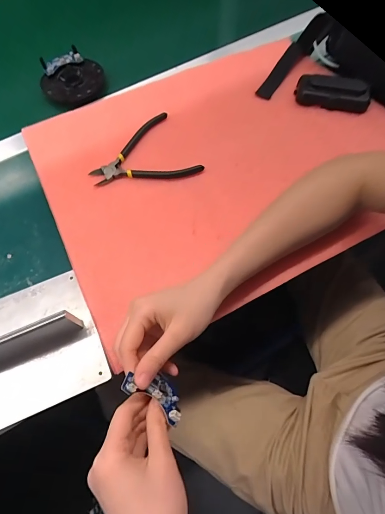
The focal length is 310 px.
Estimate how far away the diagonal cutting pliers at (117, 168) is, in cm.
44.8
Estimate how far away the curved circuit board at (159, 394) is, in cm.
28.2
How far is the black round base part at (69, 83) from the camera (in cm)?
52.5
